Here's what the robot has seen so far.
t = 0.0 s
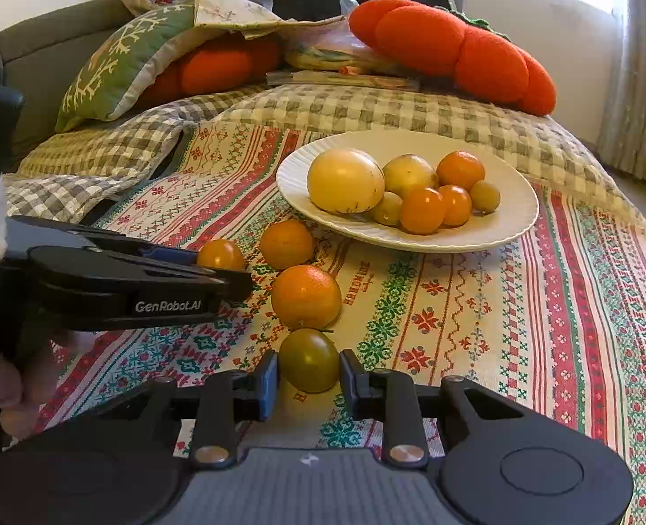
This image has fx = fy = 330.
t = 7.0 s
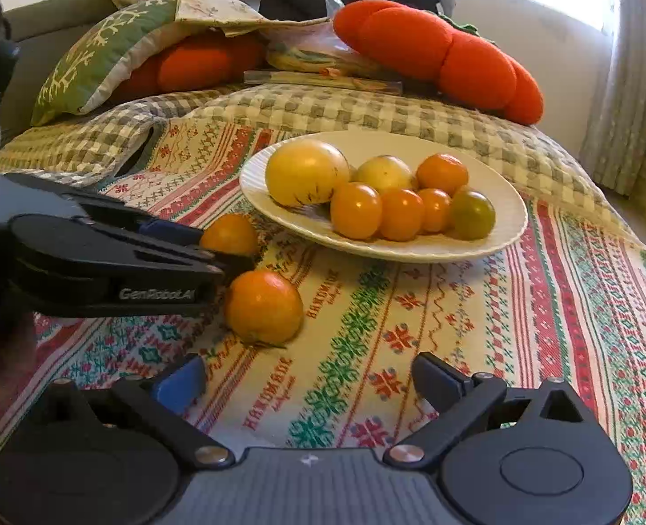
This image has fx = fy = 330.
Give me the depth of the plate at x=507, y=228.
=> 19.4cm.
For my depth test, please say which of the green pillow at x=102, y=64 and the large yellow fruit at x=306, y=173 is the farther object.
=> The green pillow.
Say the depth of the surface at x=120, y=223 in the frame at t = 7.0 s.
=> 16.5cm.
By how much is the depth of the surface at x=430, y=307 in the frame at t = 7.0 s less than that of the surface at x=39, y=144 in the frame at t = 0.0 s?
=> 35.4cm.
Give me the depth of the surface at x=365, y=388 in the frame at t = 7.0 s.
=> 14.6cm.
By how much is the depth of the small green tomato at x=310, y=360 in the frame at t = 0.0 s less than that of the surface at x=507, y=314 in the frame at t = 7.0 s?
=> 5.4cm.
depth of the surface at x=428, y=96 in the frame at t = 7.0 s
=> 42.7cm.
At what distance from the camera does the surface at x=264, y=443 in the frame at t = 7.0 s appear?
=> 12.2cm.
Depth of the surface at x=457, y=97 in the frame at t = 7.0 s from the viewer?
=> 39.8cm.
